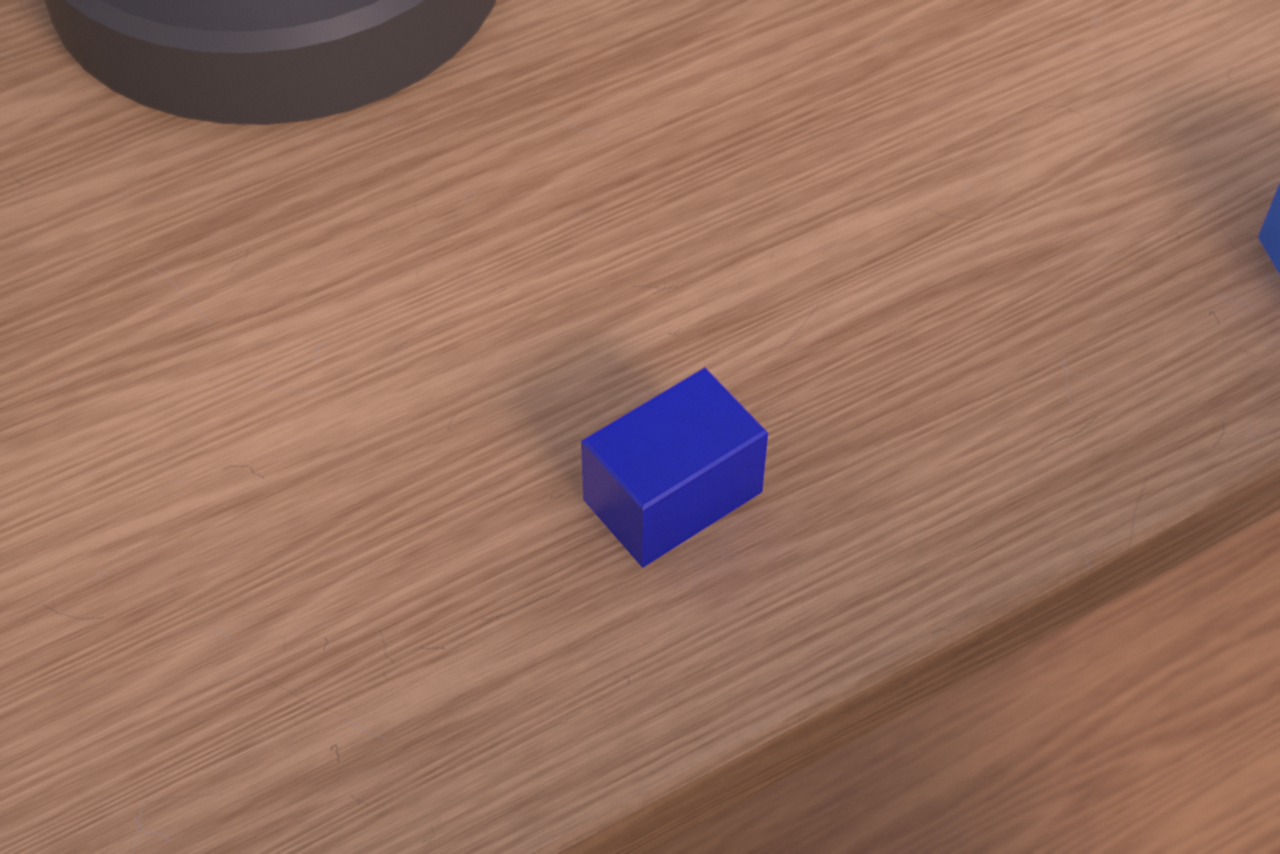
Weighing the block at [673, 466] against point [155, 33] for camera distance, the nearer is the block at [673, 466].
Weighing point [362, 706] against point [80, 37] for camera distance, the nearer is point [362, 706].
Point [598, 481] is at a depth of 447 mm.
Along the camera's viewing axis, point [686, 432] is 443 mm out.
Measured from the camera, point [672, 457] is 439 mm away.
Relative to the camera, point [362, 801] sits at a depth of 417 mm.
